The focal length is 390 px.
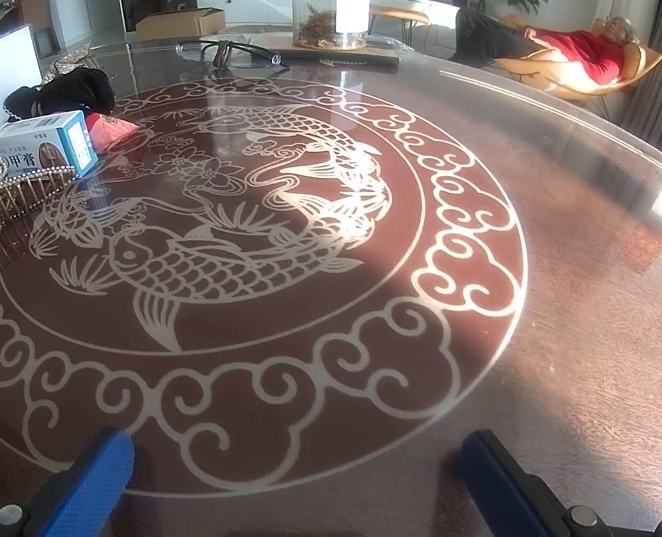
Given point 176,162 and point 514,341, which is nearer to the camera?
point 514,341

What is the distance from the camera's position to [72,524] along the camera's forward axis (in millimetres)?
56

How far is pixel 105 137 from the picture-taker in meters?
0.201

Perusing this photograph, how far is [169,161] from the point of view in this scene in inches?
8.21

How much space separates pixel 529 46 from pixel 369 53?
4.986 ft

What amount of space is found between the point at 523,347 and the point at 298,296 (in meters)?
0.091

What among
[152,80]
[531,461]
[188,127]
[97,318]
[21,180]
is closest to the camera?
[531,461]

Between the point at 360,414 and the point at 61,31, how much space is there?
481.1cm

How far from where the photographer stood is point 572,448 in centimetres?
10.8

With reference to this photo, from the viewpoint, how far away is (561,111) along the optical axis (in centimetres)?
35.9

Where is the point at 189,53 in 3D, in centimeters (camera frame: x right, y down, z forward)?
(-14.5, -24.1, 35.4)

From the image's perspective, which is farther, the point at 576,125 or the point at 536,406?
the point at 576,125

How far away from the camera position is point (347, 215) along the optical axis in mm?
180

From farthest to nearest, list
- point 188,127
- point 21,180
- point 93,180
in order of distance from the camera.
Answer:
point 188,127
point 93,180
point 21,180

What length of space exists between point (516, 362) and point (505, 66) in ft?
5.903

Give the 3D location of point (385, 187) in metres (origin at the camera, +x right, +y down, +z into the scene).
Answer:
(0.029, -0.043, 0.199)

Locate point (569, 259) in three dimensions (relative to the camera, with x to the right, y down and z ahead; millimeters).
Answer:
(127, -9, 177)

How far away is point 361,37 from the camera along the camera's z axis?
362mm

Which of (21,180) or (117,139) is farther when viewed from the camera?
(117,139)

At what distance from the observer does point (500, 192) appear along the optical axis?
21.1 cm

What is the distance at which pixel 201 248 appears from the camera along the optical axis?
0.160 metres

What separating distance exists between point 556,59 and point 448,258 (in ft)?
5.734

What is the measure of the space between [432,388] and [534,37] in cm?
200.0
